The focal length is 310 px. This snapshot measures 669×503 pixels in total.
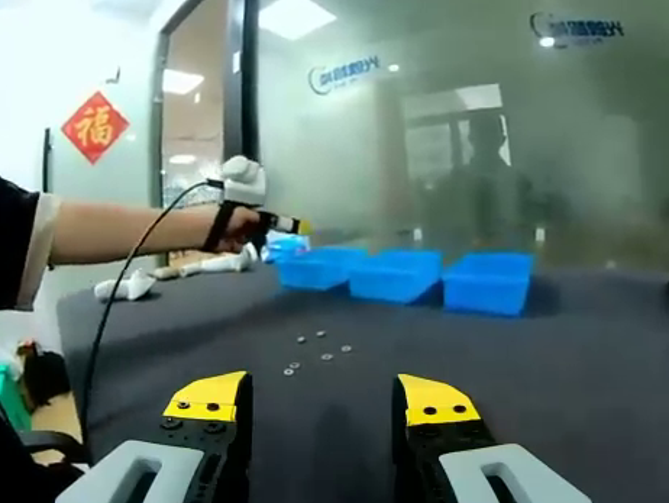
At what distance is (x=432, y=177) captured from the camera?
0.673 m

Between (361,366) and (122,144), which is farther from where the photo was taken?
(122,144)

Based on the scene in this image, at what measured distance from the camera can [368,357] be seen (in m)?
0.292

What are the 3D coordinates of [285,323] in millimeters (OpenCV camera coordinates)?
(-63, 96, 395)

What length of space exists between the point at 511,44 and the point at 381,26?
0.355 m

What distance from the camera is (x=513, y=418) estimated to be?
0.164 metres

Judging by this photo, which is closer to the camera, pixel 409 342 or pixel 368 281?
pixel 409 342

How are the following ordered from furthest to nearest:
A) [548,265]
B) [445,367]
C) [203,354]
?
[548,265], [203,354], [445,367]

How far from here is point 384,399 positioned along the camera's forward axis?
0.217 m

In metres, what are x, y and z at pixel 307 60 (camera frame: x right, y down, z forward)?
(-0.080, -0.597, 0.824)

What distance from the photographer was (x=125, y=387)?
217 millimetres

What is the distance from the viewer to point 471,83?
0.565 m

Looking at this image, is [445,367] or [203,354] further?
[203,354]

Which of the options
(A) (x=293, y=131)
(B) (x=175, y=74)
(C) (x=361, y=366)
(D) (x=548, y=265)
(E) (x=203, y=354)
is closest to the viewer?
(C) (x=361, y=366)

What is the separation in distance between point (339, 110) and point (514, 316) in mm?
691

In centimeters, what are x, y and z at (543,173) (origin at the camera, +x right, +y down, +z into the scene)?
(43.5, -15.4, 51.3)

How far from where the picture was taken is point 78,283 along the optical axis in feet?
4.216

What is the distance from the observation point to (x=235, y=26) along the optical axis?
0.936m

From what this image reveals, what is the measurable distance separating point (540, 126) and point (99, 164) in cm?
196.5

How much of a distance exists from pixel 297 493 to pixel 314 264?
1.376 feet

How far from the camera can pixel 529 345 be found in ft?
0.850

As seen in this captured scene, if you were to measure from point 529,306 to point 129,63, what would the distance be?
7.280ft

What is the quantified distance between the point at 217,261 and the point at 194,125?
3.269 feet
